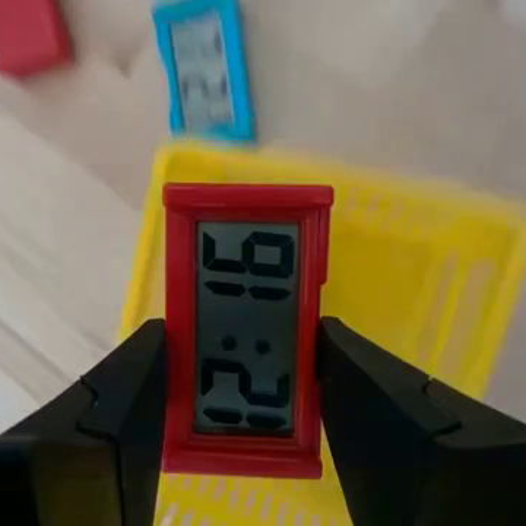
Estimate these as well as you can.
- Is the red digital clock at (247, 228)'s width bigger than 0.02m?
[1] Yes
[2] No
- 1
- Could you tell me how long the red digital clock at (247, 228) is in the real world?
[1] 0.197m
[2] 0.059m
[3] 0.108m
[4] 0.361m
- 2
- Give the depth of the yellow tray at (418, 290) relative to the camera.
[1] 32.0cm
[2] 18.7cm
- 2
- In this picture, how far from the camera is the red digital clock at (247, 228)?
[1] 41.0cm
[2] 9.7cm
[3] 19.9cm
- 2
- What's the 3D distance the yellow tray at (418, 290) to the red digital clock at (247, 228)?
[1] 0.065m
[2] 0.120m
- 2
